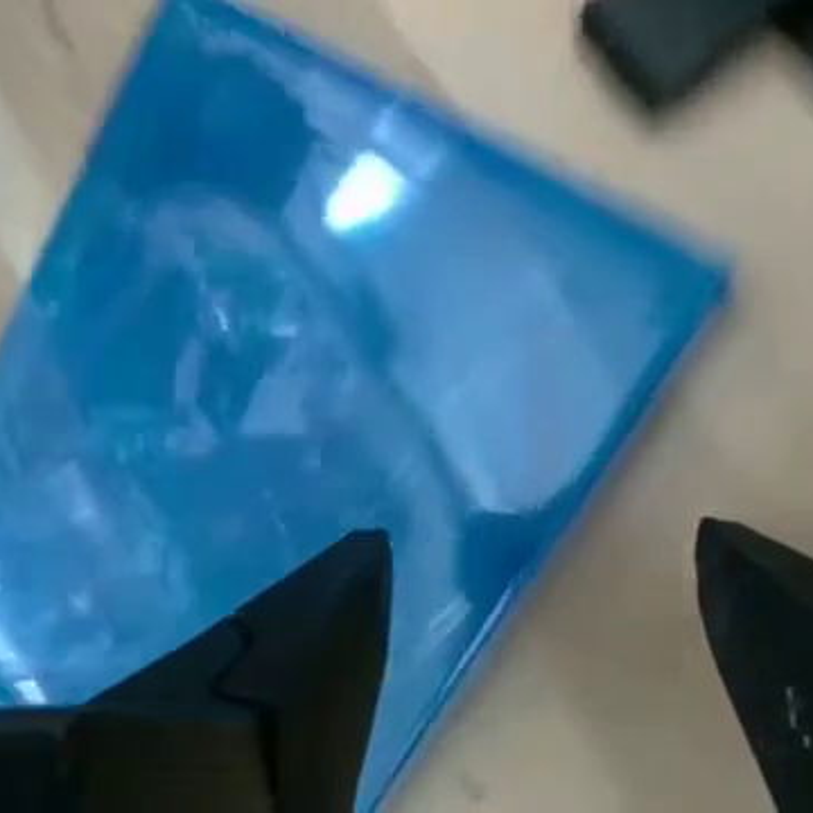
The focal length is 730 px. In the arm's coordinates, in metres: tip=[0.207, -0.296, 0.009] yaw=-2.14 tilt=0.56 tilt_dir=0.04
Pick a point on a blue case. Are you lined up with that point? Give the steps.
Blue case: at (346, 337)
Where the gripper would land: (563, 535)
Gap right in the image ≈ -0.041 m
Gap up in the image ≈ 0.038 m
Image right, in the arm's axes = (cos(yaw), sin(yaw)) = (cos(-2.14), sin(-2.14)) = (-0.539, -0.842)
Image up, in the arm's axes = (-sin(yaw), cos(yaw)) = (0.842, -0.539)
Move = gap right × image right + gap up × image up = -0.041 × (-0.539, -0.842) + 0.038 × (0.842, -0.539) = (0.054, 0.014) m
Target = tip + move = (0.207, -0.296) + (0.054, 0.014) = (0.261, -0.282) m
Length of the move = √(0.054² + 0.014²) = 0.056 m
Lined up (within 0.02 m)? 0.056 ≥ 0.02, so no
